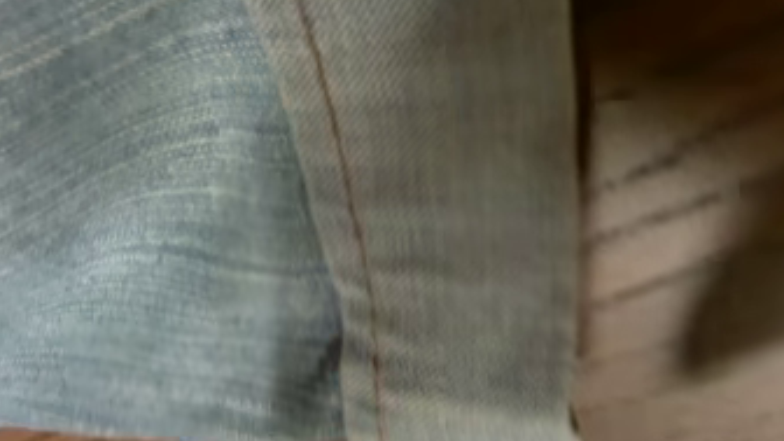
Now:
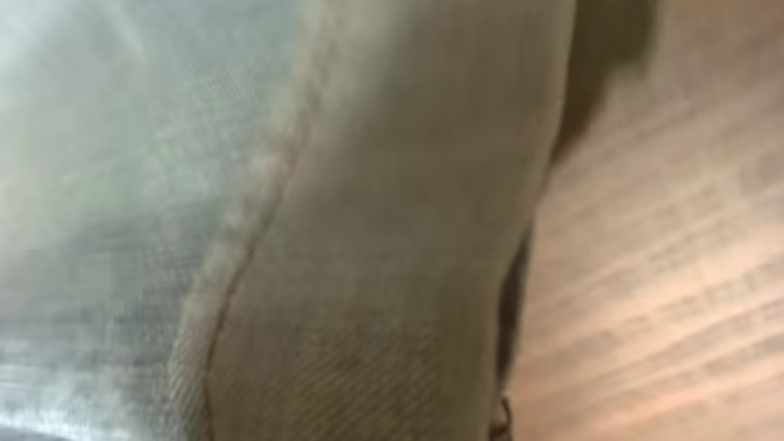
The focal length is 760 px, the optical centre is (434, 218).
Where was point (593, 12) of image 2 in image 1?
out of view
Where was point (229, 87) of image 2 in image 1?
out of view
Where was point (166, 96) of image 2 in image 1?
out of view
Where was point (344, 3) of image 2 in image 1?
out of view
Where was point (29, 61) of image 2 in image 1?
out of view
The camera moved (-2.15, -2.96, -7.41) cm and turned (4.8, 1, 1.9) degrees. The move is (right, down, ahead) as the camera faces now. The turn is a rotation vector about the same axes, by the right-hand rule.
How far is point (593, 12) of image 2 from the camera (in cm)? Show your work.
Match in image 1: out of view, so can't triangulate
Depth by eye ≈ 13.4 cm
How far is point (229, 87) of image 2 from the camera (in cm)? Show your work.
Match in image 1: out of view, so can't triangulate
Depth by eye ≈ 16.4 cm
